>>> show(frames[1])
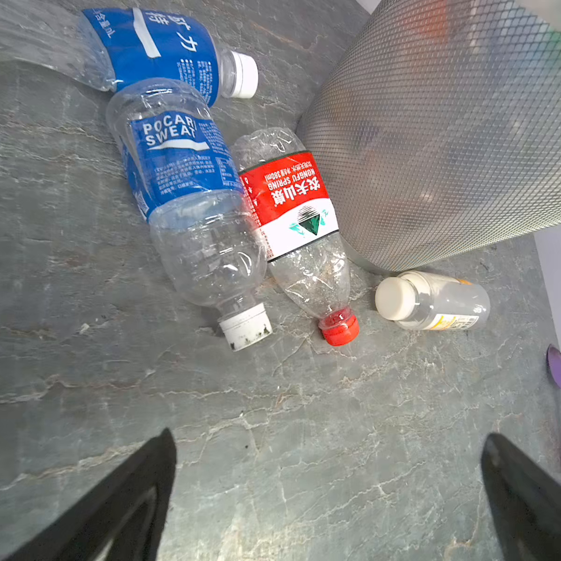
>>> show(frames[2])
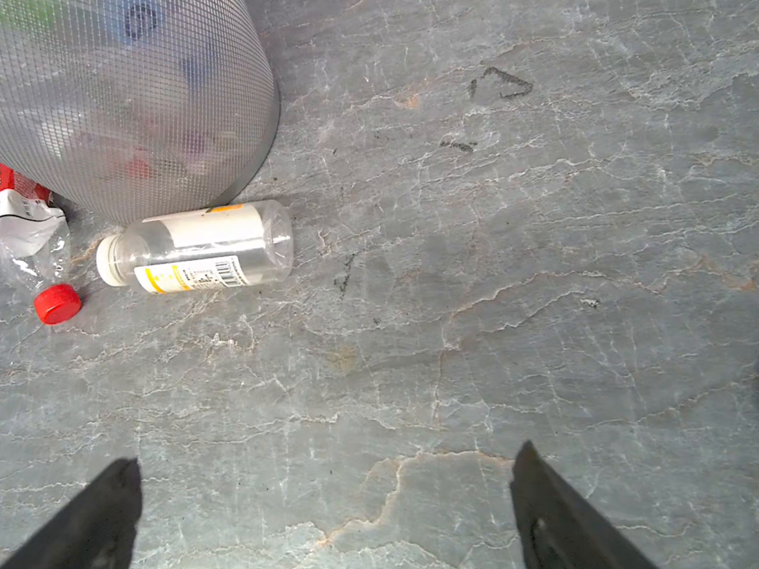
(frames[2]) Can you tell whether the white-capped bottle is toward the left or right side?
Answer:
left
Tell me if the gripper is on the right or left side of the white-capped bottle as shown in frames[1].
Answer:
left
